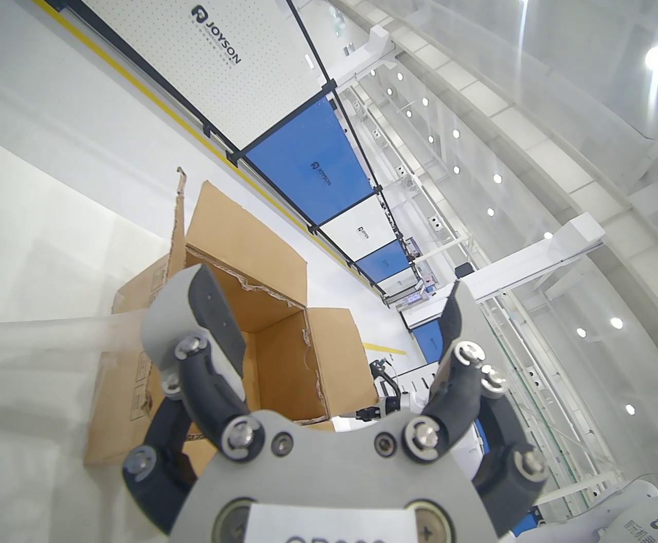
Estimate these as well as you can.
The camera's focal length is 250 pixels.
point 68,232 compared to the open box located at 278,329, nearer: point 68,232
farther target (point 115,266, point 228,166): point 228,166
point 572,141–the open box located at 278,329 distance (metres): 6.16
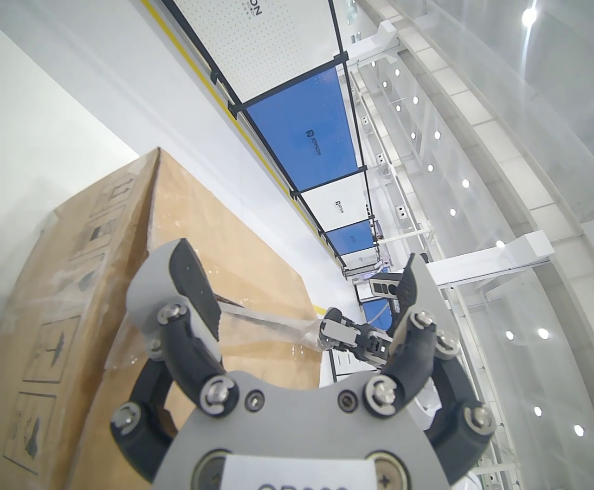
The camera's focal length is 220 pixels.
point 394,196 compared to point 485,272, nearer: point 485,272
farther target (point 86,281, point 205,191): point 205,191
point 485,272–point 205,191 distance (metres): 5.86
